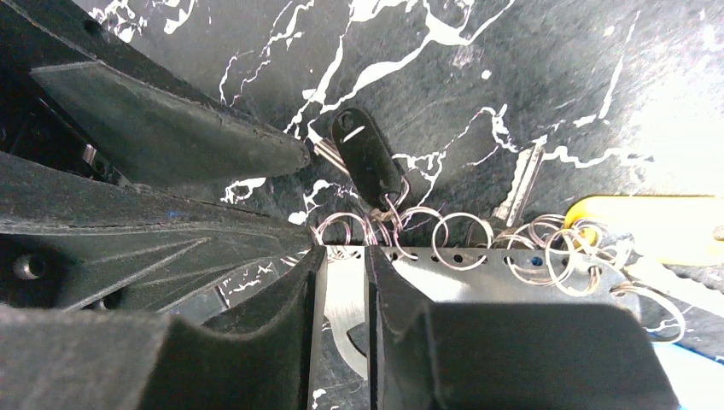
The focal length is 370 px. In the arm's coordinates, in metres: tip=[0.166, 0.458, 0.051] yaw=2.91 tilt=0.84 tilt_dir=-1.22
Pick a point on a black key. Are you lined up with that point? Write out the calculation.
Black key: pixel (358, 140)
Spot straight below the gripper: (379, 234)
Offset right in the image: about -0.009 m
Offset up in the image: about 0.044 m
Image right, in the arm's axes = (cos(yaw), sin(yaw)) = (cos(2.91), sin(2.91)) = (-0.973, 0.230)
Image up, in the arm's axes = (-sin(yaw), cos(yaw)) = (-0.230, -0.973)
Move = offset right * image right + offset up * image up = -0.009 * (-0.973, 0.230) + 0.044 * (-0.230, -0.973) = (-0.001, -0.045) m
Target = tip + move = (0.166, 0.458) + (-0.001, -0.045) = (0.165, 0.413) m
Length of the move = sqrt((-0.001)^2 + (-0.045)^2) = 0.045 m
Lined up (within 0.02 m)? 0.045 >= 0.02, so no
